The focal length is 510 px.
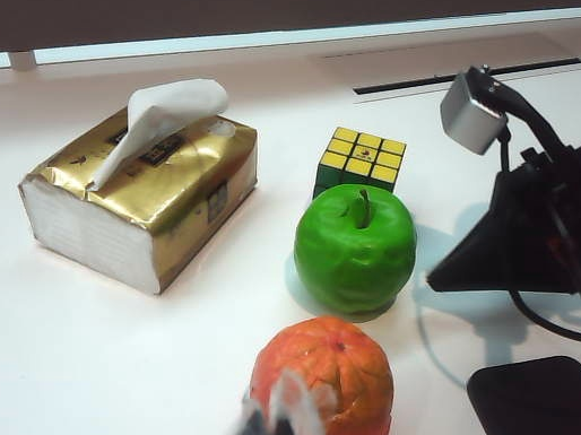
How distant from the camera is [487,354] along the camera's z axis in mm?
323

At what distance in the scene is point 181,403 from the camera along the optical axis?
284 mm

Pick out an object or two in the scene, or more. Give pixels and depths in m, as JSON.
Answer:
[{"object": "gold tissue pack", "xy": [144, 198], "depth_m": 0.318}, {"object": "glossy green apple", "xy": [356, 248], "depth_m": 0.294}, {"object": "wrinkly orange-red orange", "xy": [324, 390], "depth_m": 0.222}, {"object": "white desk", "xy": [80, 364], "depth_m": 0.298}]

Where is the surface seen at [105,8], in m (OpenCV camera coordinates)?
(-0.183, -0.207, 0.526)

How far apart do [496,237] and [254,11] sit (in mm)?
423

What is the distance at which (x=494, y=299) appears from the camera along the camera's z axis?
0.36m

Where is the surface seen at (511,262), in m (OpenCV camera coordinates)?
(0.128, 0.026, 0.291)

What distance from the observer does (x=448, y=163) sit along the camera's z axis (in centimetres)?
48.6

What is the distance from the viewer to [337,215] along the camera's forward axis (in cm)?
30.9

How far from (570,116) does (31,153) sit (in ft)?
1.83

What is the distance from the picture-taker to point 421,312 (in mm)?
346

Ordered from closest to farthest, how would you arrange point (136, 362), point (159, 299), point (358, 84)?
point (136, 362) < point (159, 299) < point (358, 84)

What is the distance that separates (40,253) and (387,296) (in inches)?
9.20

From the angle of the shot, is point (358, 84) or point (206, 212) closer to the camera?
point (206, 212)

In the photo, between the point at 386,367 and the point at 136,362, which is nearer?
the point at 386,367

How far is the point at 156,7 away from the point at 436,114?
316 millimetres

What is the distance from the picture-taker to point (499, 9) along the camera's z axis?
746mm

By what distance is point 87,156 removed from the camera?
0.33 metres
